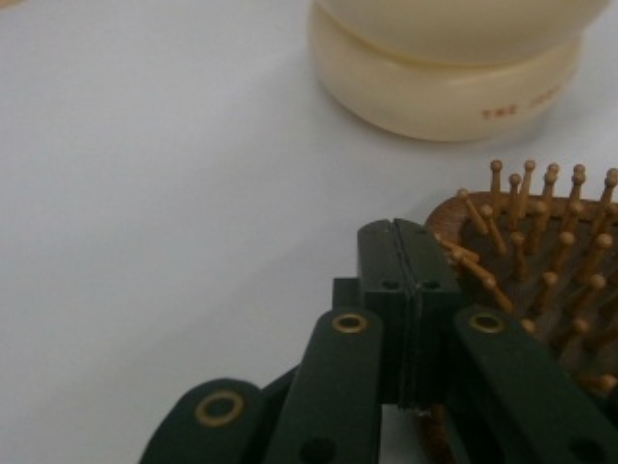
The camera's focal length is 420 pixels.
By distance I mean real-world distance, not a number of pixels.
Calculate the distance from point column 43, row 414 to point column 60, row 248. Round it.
About 2 in

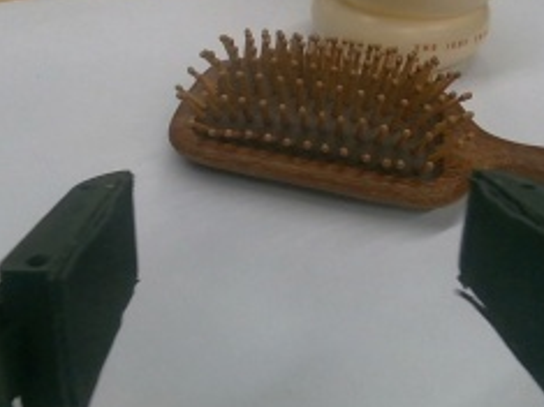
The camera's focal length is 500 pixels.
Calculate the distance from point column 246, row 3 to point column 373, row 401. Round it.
About 11 in

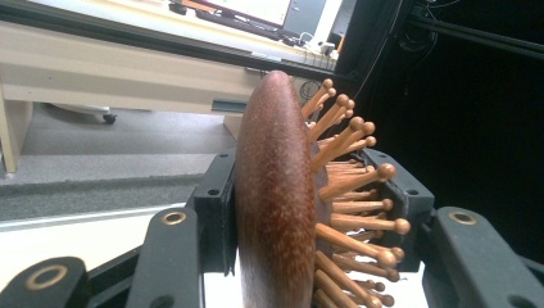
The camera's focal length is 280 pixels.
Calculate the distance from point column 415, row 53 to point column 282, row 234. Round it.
About 57 in

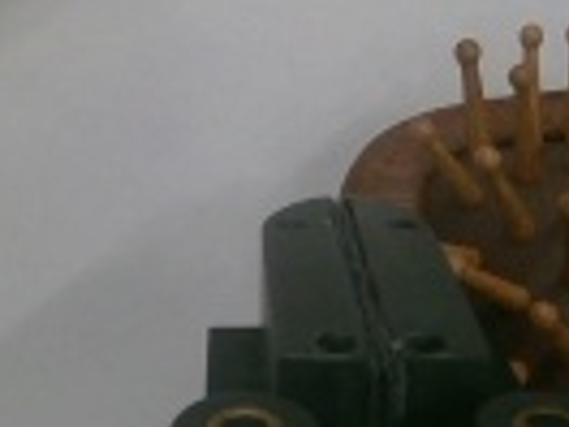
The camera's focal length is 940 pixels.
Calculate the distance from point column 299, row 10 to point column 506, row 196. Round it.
About 3 in

